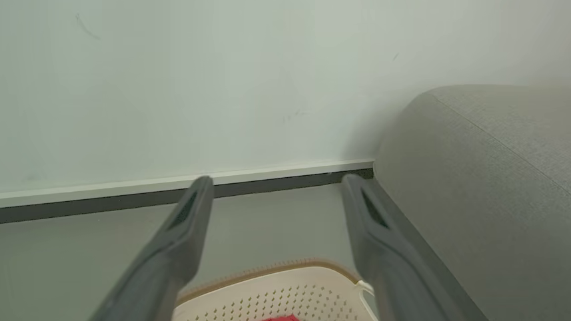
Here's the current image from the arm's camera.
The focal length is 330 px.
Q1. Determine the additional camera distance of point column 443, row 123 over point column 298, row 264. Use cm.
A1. 12.7

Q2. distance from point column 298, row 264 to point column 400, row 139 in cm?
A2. 33.7

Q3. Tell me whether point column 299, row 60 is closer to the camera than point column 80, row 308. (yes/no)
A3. no

